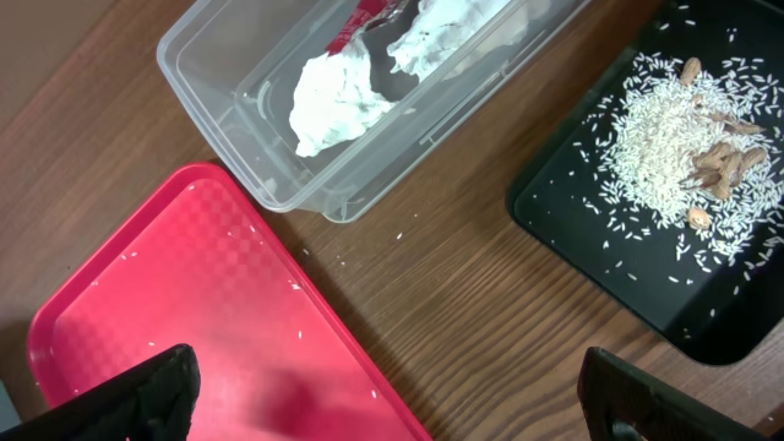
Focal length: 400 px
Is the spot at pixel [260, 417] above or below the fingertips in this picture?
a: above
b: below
b
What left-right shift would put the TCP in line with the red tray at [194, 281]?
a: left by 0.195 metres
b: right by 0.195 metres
a
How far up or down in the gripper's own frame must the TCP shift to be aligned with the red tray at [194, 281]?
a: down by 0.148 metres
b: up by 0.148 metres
a
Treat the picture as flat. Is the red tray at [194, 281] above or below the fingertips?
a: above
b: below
a
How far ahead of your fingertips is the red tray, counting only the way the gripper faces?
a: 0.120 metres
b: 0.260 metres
b
